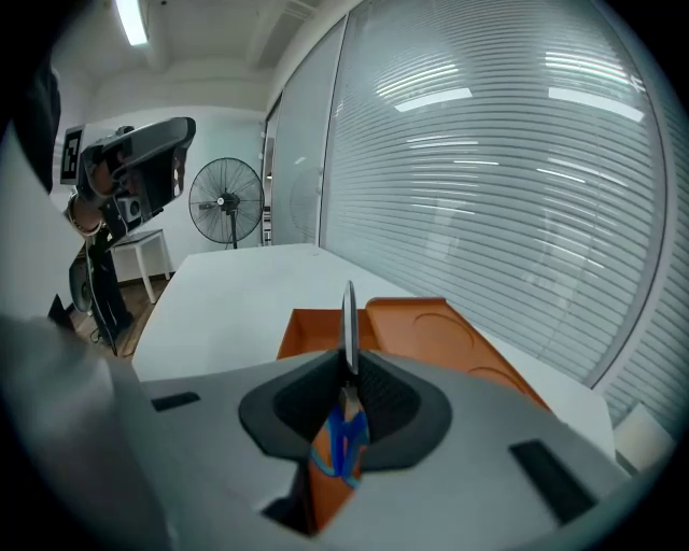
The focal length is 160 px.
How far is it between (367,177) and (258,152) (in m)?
2.346

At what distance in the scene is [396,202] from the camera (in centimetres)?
48.8

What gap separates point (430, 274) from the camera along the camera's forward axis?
0.441 metres

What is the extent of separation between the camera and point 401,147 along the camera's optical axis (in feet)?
1.385

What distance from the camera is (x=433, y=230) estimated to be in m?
0.411

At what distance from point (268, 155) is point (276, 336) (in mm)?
2639

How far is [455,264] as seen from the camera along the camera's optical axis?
0.377 metres

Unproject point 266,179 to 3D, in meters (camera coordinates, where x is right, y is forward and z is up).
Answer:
(-1.177, 2.056, 1.356)

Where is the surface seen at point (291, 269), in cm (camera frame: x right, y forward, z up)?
(-20.1, 57.0, 0.7)

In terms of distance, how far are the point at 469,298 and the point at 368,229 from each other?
1.362ft

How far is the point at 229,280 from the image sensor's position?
44.2cm

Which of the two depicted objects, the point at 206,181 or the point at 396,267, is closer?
the point at 396,267

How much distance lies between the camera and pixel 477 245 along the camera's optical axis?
1.068 feet

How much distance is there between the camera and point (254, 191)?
4.741ft

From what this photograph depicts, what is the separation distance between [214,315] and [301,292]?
217mm

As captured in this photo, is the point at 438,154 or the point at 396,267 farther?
the point at 396,267

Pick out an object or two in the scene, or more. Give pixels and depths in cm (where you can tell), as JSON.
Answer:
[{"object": "container", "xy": [431, 329]}, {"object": "scissors", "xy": [348, 320]}, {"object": "floor fan", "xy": [223, 205], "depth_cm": 126.4}]

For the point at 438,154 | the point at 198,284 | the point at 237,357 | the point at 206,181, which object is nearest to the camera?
the point at 237,357
